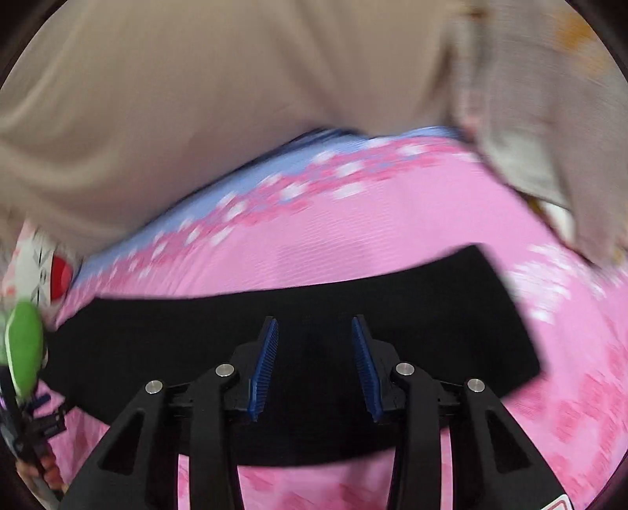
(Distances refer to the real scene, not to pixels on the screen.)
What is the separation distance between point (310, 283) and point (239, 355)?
5.50 inches

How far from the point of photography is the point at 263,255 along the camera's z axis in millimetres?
275

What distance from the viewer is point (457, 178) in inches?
9.98

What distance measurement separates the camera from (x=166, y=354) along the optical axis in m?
0.21

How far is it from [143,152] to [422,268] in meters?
0.46

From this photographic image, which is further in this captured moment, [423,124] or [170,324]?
[423,124]

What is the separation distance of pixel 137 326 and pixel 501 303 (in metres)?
0.40

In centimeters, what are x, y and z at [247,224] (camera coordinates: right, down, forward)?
(-9.7, -5.5, 33.3)

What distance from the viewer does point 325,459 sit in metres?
0.12

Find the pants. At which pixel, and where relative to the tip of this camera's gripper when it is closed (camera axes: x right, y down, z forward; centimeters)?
[451, 314], offset (9.6, 0.0, 2.3)

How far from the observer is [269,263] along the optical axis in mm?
262

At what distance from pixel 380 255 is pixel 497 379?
148 millimetres

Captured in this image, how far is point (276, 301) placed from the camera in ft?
0.71

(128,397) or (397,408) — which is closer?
(397,408)

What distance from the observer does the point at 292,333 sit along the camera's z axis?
18.5 centimetres

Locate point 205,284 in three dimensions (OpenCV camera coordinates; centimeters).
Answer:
(-13.7, 2.6, 27.8)

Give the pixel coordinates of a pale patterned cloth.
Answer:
[550,130]

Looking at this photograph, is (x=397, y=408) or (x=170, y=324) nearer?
(x=397, y=408)

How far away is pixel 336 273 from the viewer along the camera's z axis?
8.77 inches
